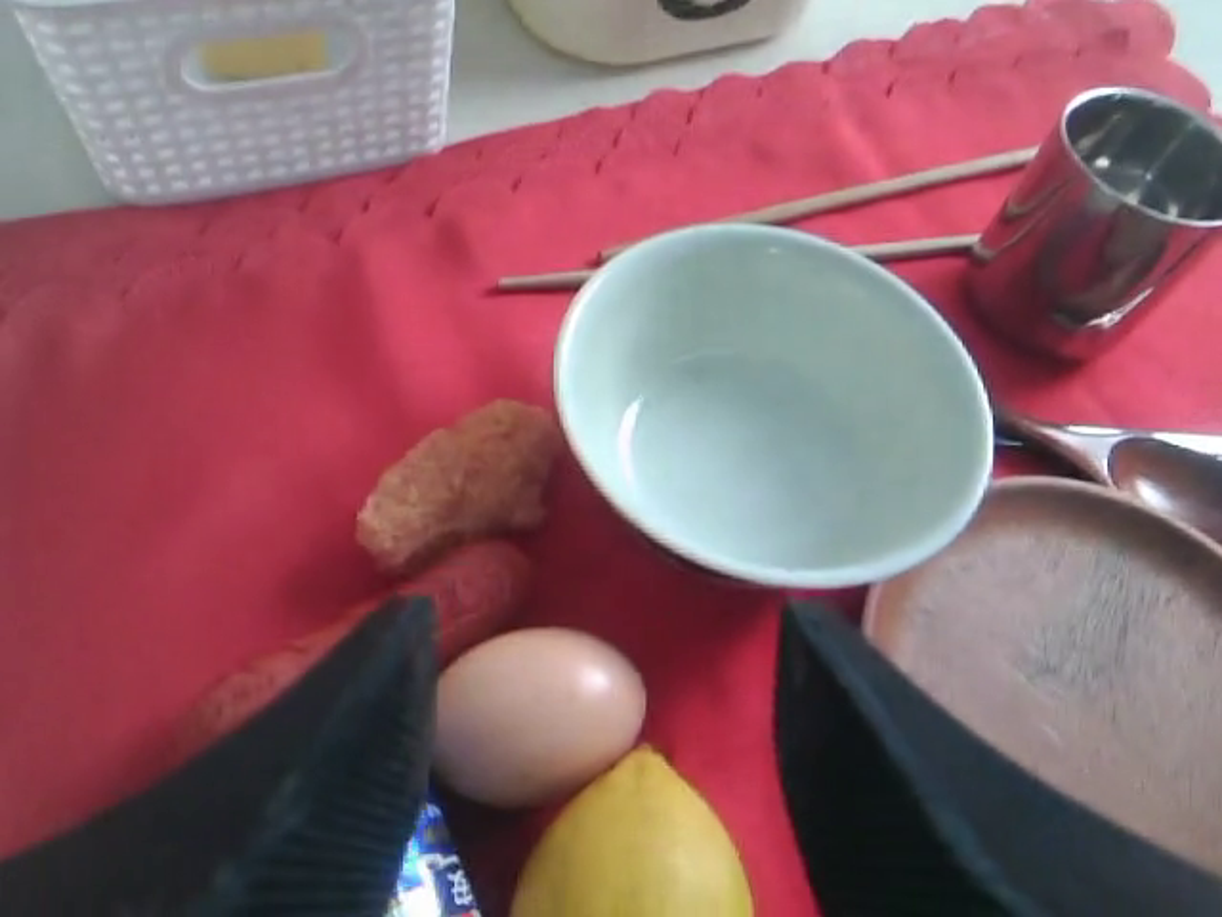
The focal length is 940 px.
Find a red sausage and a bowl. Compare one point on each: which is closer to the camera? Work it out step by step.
Red sausage: at (482, 585), depth ≈ 25.4 cm
Bowl: at (774, 400), depth ≈ 32.3 cm
Comparison: 25.4 < 32.3
Closer: red sausage
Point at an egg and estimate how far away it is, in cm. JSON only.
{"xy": [537, 709], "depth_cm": 22.7}
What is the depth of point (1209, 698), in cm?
28.5
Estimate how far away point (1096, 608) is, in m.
0.298
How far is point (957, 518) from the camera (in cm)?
25.5
